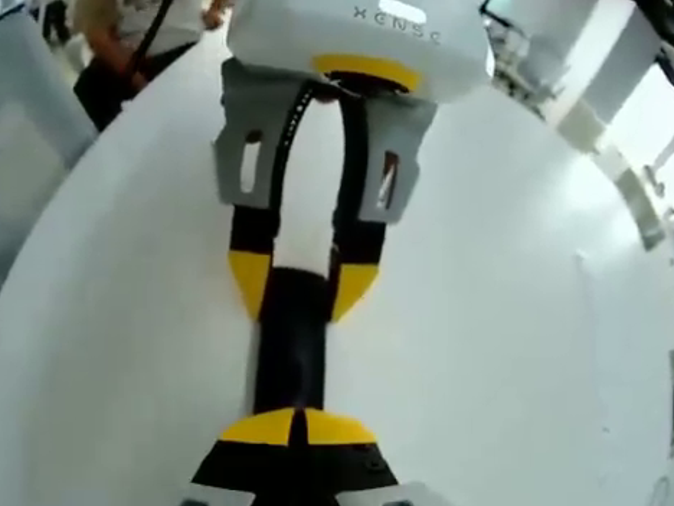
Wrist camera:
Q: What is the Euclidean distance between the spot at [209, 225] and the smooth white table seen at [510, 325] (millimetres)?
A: About 257 mm
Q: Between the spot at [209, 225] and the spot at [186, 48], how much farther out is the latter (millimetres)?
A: About 485 mm
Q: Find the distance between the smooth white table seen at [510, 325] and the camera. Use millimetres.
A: About 232 mm
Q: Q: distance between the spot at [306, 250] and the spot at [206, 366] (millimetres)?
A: About 100 mm
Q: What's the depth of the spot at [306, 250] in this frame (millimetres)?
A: About 207 mm
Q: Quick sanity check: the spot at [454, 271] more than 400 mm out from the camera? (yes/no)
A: No
